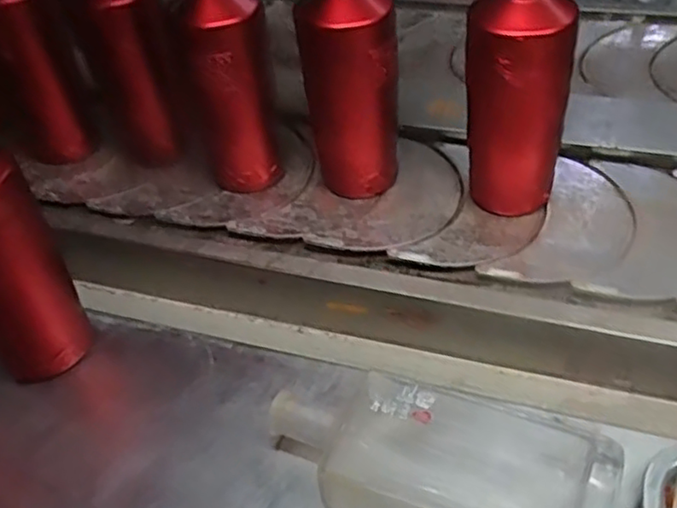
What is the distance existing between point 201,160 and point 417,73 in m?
0.321

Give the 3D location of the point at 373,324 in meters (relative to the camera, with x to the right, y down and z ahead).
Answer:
(0.030, 0.061, 0.566)

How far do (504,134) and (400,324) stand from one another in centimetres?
17.8

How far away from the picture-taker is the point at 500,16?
1.642ft

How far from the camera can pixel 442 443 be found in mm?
422

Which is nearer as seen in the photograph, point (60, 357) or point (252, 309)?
point (60, 357)

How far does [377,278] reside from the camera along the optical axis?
54.1cm

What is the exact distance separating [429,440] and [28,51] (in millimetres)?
585

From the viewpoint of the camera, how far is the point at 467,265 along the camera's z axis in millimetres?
552

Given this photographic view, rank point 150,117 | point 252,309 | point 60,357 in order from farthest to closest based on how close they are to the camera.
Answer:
point 150,117, point 252,309, point 60,357

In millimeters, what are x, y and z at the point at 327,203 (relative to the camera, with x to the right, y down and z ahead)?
(-10, -48, 633)

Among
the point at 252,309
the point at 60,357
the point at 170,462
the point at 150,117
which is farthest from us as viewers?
the point at 150,117

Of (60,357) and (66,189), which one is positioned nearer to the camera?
(60,357)

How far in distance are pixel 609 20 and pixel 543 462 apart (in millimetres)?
657

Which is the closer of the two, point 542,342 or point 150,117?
point 542,342

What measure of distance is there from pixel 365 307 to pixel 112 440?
0.220 m

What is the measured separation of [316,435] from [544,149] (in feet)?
1.005

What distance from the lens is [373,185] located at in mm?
636

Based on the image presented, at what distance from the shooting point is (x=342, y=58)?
54.0 cm

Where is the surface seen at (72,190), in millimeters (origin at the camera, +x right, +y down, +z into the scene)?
(-279, -66, 704)

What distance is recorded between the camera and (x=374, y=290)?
20.96 inches

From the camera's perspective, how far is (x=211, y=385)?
527mm

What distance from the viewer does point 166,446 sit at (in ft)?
1.615
